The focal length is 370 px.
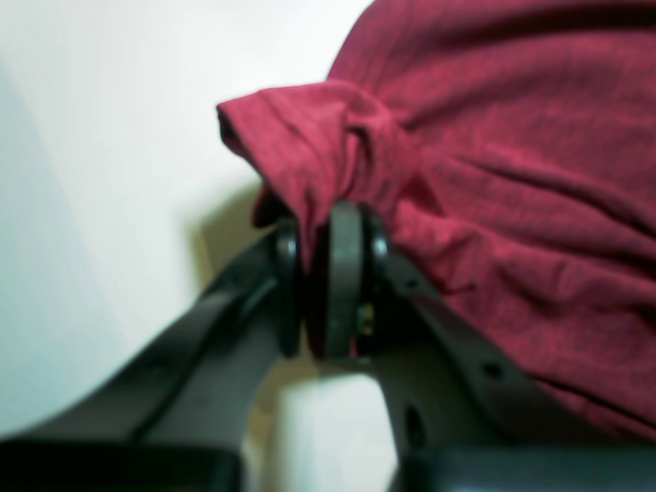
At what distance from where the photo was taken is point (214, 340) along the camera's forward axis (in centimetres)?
6.8

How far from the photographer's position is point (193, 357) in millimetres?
62

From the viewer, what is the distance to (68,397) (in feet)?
0.505

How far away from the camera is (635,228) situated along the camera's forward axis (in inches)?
6.30

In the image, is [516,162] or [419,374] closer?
[419,374]

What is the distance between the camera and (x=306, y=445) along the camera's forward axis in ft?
0.511

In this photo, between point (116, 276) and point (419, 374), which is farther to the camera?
point (116, 276)

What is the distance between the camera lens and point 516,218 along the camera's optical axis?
157mm

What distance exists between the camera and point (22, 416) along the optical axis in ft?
0.501

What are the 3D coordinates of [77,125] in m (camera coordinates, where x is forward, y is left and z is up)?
(0.158, 0.108, 0.052)

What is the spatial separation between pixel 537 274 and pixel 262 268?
0.387 feet

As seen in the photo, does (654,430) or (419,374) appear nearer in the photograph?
(419,374)

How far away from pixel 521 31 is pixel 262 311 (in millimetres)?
162

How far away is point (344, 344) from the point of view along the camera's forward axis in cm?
10.5

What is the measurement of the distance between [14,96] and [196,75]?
7.9 cm

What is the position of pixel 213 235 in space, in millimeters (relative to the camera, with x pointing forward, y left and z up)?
(159, 49, 5)

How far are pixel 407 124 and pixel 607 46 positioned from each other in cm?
9.6

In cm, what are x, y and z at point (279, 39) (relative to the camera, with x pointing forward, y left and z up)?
(16.3, 2.2, 9.0)

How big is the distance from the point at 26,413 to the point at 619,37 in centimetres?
30.2

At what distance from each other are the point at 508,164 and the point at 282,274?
11.4 centimetres

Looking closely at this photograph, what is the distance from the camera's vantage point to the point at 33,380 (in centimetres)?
15.3
